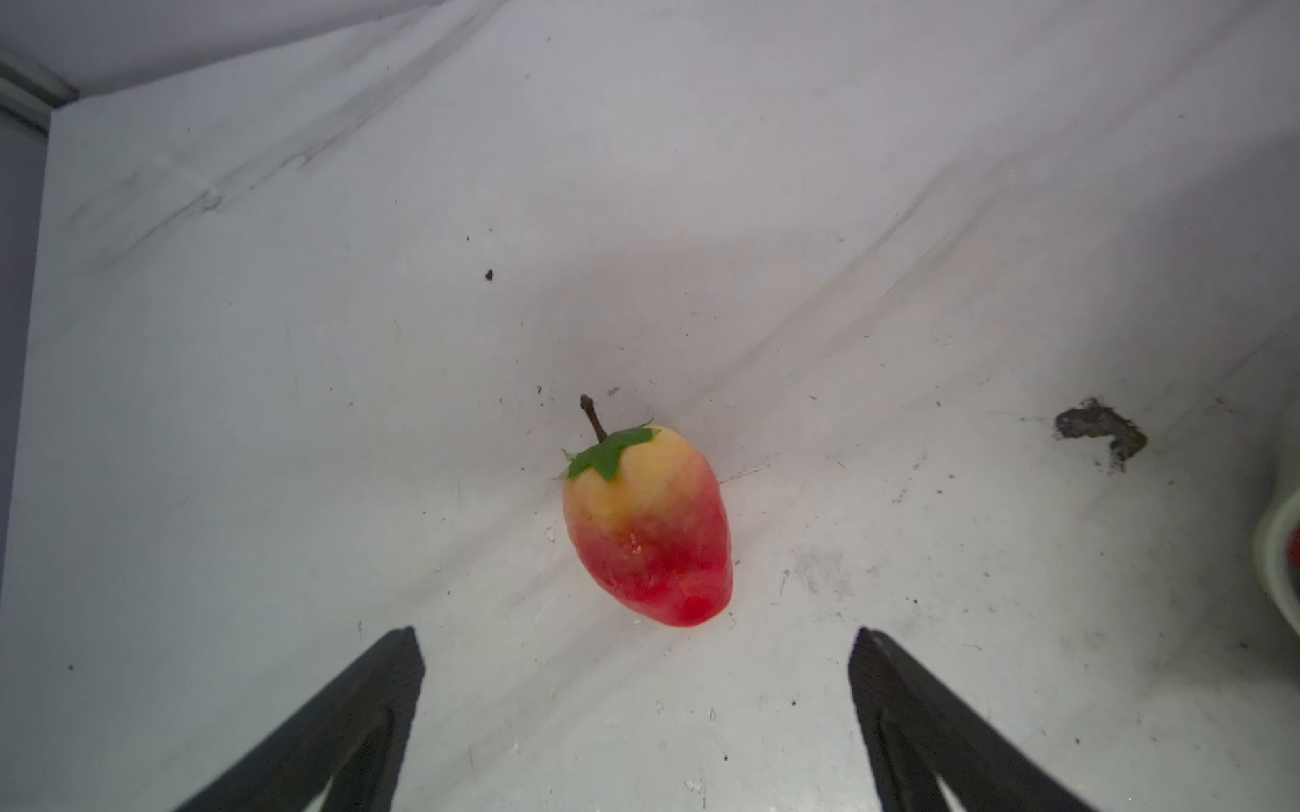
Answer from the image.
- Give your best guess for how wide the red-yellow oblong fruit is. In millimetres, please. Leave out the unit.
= 51
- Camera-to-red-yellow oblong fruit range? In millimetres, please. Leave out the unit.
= 151
